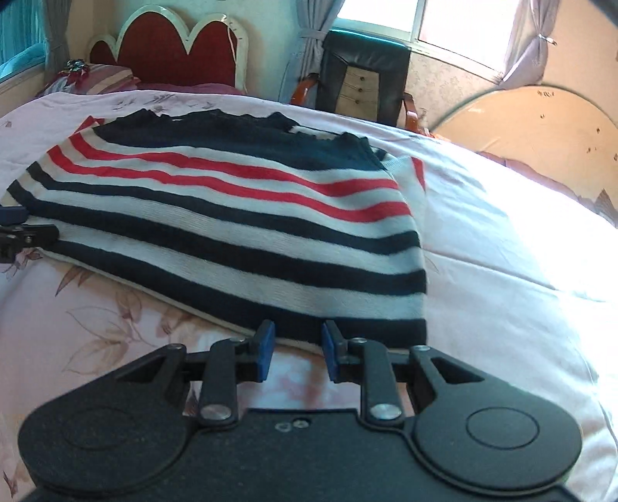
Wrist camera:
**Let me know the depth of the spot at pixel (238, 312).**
17.2 cm

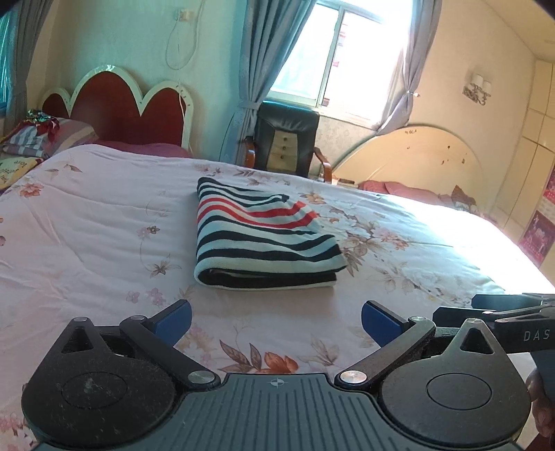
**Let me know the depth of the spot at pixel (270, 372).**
28.6 cm

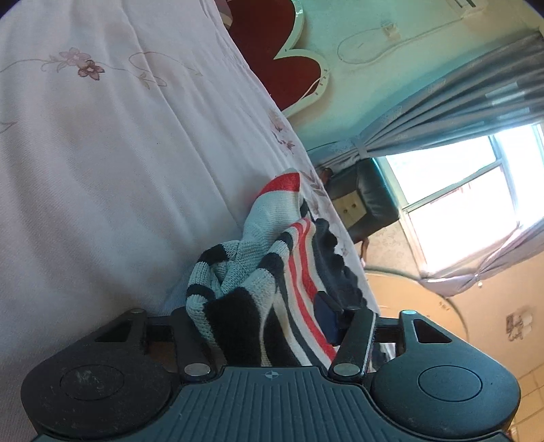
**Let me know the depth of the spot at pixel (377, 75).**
129.6 cm

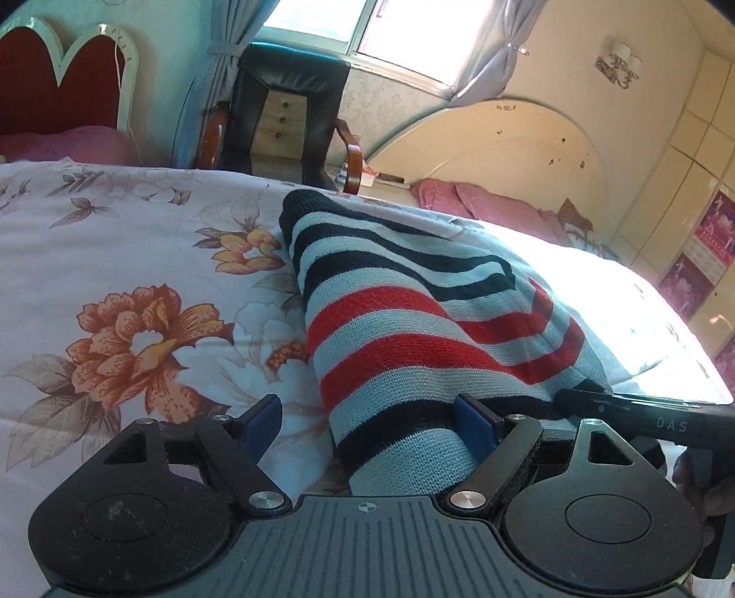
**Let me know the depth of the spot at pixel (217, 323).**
20.4 cm

